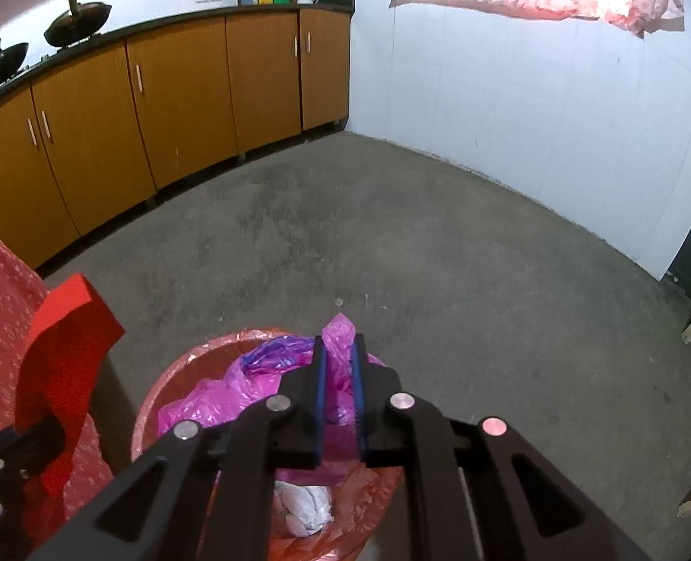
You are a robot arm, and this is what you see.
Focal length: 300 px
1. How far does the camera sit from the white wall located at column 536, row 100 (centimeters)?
Depth: 88.1 cm.
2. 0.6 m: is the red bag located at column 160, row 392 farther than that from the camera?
no
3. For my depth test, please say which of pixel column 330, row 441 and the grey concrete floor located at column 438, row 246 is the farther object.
I think the grey concrete floor located at column 438, row 246.
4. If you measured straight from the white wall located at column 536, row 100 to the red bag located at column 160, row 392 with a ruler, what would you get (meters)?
About 1.454 m apart.
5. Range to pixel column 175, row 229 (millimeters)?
It's 948 mm away.
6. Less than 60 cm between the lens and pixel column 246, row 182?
no
